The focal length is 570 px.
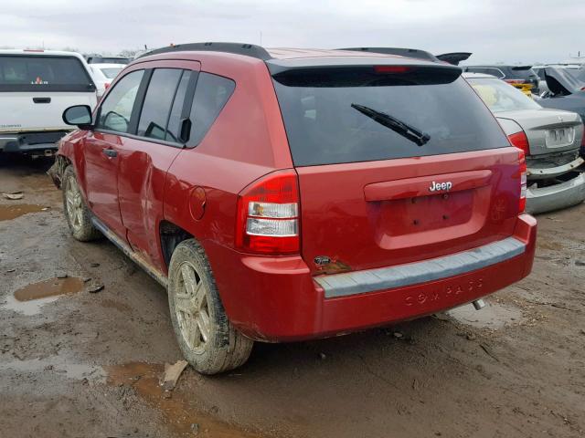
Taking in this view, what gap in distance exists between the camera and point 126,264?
16.8ft

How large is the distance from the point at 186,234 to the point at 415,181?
4.38ft

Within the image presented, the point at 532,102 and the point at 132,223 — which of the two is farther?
the point at 532,102

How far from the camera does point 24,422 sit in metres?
2.84

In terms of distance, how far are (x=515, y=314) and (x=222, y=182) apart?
99.2 inches

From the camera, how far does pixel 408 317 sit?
278 cm

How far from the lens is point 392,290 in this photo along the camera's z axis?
268cm

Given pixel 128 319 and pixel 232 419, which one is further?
pixel 128 319

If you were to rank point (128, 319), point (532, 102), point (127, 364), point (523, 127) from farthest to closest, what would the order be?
1. point (532, 102)
2. point (523, 127)
3. point (128, 319)
4. point (127, 364)

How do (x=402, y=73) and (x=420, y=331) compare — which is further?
(x=420, y=331)

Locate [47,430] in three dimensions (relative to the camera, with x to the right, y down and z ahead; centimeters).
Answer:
(-119, 103, 278)

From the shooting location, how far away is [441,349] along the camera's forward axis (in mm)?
3570

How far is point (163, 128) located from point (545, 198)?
4.80 meters

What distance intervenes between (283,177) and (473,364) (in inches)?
68.9

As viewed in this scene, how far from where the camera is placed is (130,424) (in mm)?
2809

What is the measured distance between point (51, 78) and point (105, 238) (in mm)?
4412

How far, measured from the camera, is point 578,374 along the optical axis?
10.7ft

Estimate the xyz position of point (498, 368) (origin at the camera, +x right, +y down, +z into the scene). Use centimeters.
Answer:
(120, 87, 333)

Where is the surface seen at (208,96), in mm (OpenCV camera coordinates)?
(-463, -681, 3160)

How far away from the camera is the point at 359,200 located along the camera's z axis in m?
2.64

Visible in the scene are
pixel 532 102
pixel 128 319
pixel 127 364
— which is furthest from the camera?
pixel 532 102

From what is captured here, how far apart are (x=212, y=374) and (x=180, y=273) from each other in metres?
0.60

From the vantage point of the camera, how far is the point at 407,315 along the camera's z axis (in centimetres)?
277
